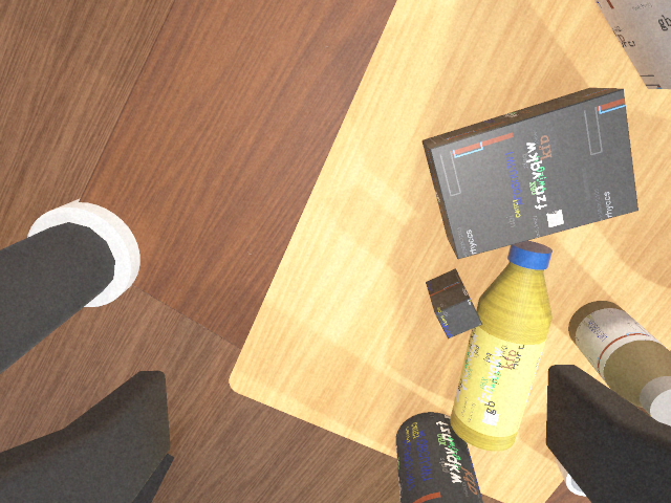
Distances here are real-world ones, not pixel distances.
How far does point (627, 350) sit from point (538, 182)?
5.4 in

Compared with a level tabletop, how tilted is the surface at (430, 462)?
90 deg

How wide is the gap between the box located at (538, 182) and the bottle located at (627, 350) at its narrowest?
3.5 in

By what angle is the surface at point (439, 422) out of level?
90 deg

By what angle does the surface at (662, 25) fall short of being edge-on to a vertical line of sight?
0 deg

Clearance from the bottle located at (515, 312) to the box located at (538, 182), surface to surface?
0.3 in

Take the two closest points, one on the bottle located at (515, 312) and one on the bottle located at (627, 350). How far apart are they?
1.3 in

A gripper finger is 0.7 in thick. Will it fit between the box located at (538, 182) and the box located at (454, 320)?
Yep

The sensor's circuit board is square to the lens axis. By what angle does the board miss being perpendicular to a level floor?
70 deg

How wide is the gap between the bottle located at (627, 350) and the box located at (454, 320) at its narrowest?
3.7 in

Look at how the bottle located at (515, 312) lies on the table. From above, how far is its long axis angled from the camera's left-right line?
83 deg

